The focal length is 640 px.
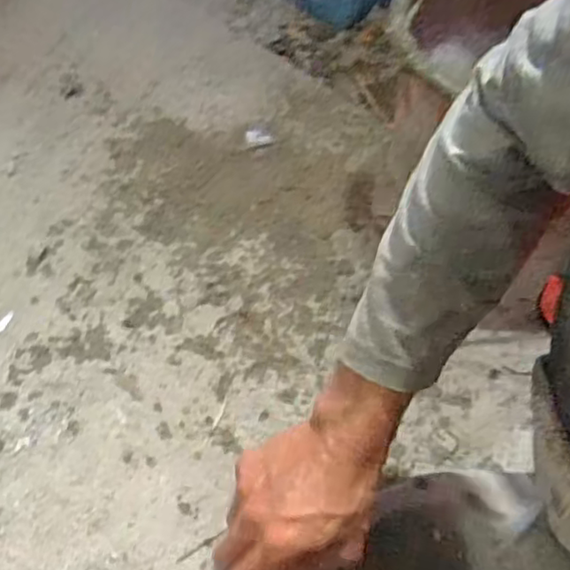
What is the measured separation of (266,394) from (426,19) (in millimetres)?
461

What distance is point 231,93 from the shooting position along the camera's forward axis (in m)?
0.919

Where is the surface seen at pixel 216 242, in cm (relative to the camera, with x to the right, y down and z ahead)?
(-8.7, -4.9, 76.5)

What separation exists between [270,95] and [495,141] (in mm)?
595

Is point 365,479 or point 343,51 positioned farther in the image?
point 343,51

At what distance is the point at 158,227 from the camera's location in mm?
763

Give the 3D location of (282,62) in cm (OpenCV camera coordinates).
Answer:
(-1.6, -32.4, 99.4)

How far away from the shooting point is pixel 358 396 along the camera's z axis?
1.484ft

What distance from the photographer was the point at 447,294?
0.418m

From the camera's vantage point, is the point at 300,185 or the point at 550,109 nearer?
the point at 550,109

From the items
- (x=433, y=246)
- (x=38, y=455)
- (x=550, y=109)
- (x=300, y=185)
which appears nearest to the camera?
(x=550, y=109)

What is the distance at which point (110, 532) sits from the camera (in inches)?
20.18

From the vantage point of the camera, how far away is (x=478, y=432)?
642mm

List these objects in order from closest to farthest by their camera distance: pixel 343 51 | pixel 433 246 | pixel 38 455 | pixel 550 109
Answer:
pixel 550 109, pixel 433 246, pixel 38 455, pixel 343 51

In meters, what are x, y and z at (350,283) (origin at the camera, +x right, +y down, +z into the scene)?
(0.064, 0.001, 0.747)

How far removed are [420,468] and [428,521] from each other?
70 millimetres

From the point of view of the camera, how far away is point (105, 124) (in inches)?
34.08

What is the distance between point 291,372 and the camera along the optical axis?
0.671 meters

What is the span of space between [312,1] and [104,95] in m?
0.367

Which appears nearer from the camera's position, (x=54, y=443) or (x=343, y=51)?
(x=54, y=443)

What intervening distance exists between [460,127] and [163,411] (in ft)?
1.212

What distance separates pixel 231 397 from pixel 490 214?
0.326 metres

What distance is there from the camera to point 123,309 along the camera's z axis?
2.242ft
